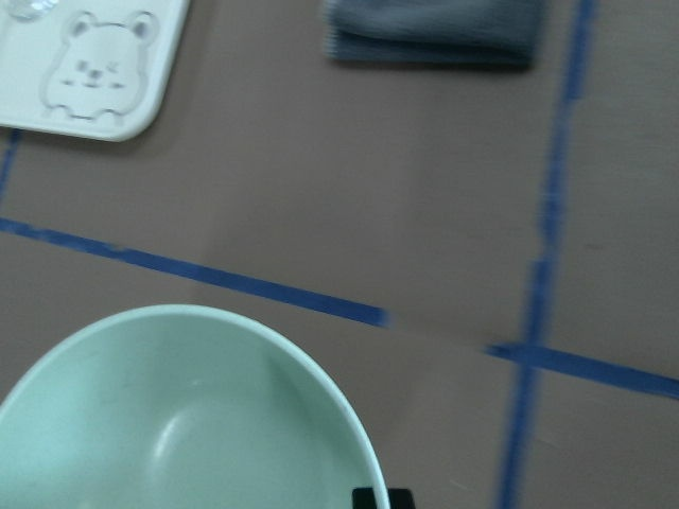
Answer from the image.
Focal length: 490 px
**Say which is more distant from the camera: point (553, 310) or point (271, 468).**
point (553, 310)

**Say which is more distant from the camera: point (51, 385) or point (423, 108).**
point (423, 108)

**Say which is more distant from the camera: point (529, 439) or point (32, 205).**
point (32, 205)

